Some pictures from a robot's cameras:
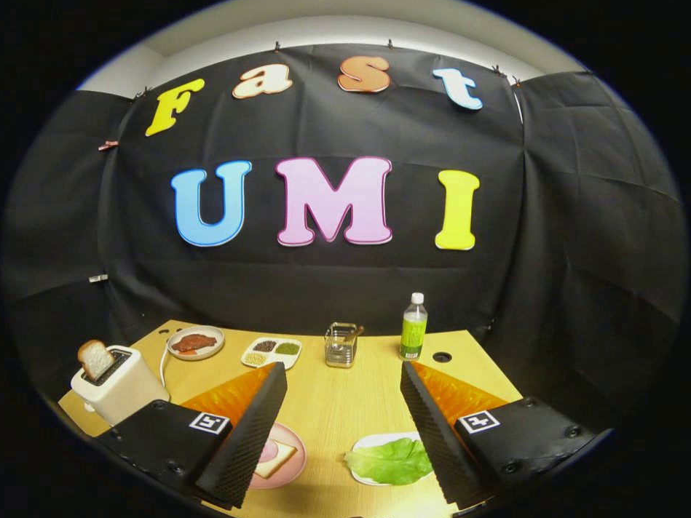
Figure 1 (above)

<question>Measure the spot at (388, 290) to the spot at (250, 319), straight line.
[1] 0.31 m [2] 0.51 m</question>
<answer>[2]</answer>
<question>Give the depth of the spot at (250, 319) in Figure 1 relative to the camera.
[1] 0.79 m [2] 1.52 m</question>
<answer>[1]</answer>
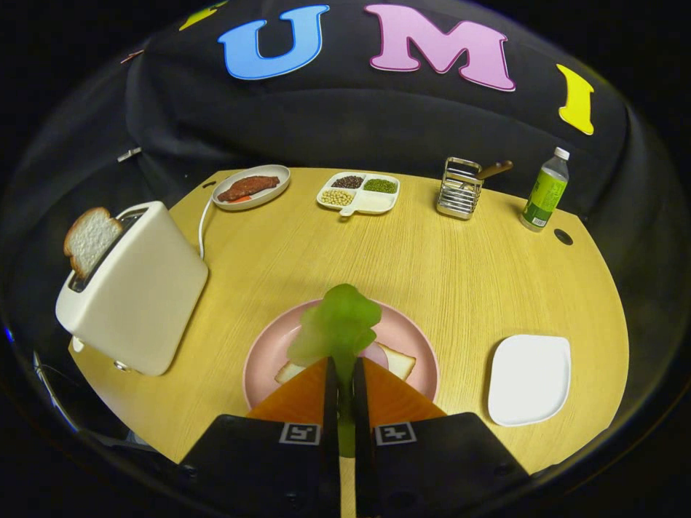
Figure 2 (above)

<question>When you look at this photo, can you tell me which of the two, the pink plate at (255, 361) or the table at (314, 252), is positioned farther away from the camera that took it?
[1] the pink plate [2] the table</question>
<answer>[2]</answer>
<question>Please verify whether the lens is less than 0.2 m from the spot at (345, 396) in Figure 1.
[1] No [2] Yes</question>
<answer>[1]</answer>
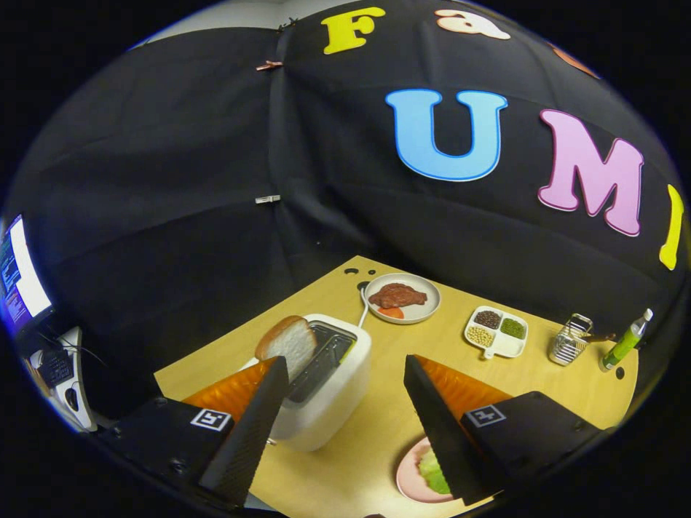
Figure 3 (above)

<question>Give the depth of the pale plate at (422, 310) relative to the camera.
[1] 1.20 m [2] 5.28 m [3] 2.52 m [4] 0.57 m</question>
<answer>[4]</answer>
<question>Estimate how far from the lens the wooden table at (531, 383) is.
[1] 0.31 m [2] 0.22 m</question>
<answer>[1]</answer>
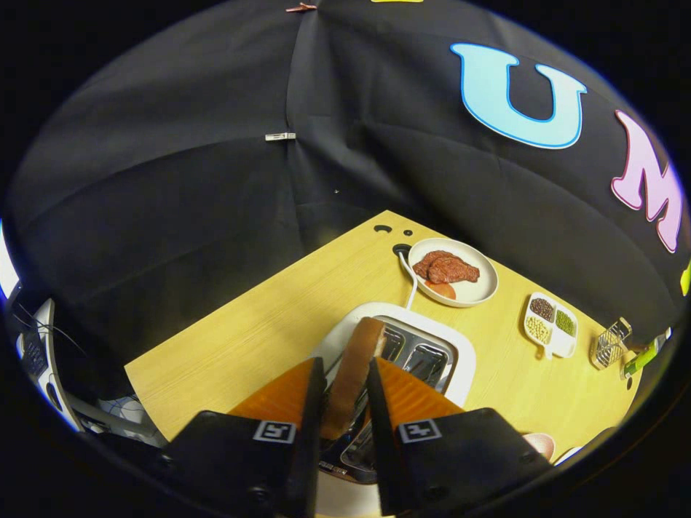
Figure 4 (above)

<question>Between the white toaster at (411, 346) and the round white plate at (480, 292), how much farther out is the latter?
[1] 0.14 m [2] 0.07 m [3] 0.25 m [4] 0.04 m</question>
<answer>[3]</answer>
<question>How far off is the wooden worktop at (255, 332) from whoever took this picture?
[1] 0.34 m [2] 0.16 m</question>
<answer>[1]</answer>
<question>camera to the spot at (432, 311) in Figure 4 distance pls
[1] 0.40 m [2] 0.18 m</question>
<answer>[1]</answer>
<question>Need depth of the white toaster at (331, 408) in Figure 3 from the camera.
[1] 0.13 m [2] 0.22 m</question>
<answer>[2]</answer>
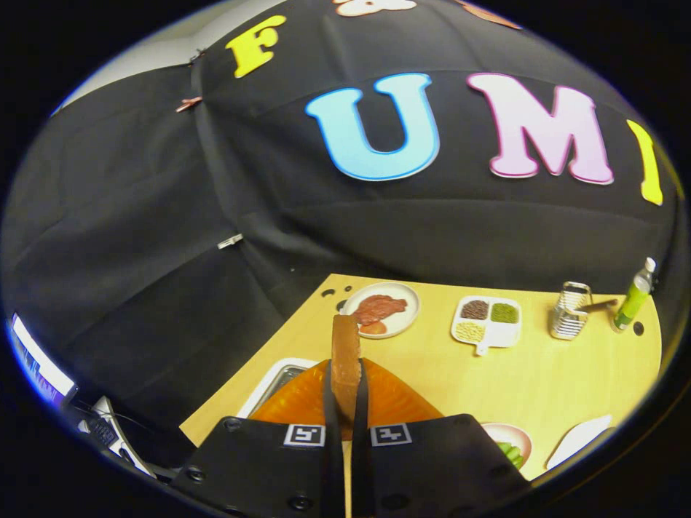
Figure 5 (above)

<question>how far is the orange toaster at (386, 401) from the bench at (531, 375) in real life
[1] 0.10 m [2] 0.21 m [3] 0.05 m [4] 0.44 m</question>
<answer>[4]</answer>
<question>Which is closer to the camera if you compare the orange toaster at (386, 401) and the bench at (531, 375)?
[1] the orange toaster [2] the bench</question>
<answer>[1]</answer>
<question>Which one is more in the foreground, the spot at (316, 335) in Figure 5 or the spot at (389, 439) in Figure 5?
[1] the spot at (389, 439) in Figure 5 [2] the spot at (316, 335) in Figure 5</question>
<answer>[1]</answer>
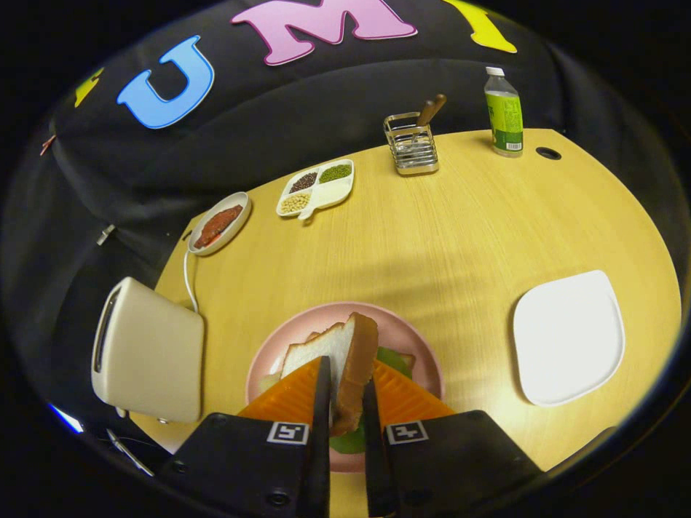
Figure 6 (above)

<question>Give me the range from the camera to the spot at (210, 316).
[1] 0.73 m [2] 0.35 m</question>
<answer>[2]</answer>
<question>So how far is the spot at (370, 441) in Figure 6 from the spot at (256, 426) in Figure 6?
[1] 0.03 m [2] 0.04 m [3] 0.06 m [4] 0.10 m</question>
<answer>[2]</answer>
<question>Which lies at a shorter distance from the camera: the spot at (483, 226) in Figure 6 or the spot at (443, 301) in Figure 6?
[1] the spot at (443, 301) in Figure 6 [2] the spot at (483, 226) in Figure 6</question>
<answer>[1]</answer>
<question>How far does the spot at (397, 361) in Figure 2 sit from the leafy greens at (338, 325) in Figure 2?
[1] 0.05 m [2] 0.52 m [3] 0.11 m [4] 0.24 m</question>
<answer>[3]</answer>
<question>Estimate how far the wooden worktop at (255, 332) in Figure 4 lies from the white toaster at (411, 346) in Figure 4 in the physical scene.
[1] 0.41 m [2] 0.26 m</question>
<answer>[2]</answer>
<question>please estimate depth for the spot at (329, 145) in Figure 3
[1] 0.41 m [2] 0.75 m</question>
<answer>[2]</answer>
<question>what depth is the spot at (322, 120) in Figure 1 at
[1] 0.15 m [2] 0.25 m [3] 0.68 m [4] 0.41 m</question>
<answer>[3]</answer>
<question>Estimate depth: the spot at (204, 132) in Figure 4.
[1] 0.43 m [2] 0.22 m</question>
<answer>[1]</answer>
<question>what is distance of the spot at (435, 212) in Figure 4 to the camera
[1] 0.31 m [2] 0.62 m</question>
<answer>[2]</answer>
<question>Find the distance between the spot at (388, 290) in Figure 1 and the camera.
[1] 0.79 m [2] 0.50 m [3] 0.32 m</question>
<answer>[1]</answer>
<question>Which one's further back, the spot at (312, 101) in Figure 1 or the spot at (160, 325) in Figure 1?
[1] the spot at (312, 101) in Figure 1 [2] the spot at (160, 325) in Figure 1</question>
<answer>[2]</answer>
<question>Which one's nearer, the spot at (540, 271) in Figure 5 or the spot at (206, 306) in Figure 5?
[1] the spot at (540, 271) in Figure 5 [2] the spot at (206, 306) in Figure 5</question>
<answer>[1]</answer>
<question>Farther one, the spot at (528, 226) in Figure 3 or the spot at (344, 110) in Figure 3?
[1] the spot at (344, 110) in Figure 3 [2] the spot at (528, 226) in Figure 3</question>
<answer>[1]</answer>
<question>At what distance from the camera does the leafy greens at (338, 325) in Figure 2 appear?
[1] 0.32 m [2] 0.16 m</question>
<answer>[2]</answer>
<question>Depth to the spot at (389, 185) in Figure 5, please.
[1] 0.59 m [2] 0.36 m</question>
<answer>[1]</answer>
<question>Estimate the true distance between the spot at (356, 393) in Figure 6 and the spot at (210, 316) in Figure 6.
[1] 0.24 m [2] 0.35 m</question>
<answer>[2]</answer>
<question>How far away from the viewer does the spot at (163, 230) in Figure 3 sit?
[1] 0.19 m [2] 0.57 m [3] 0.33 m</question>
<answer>[2]</answer>
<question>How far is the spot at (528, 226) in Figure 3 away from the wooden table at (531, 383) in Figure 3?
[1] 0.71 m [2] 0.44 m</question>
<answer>[2]</answer>
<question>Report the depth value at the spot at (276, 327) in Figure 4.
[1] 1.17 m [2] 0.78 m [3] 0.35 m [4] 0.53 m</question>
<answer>[3]</answer>
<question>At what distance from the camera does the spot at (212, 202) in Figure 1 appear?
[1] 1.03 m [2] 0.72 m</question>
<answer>[2]</answer>
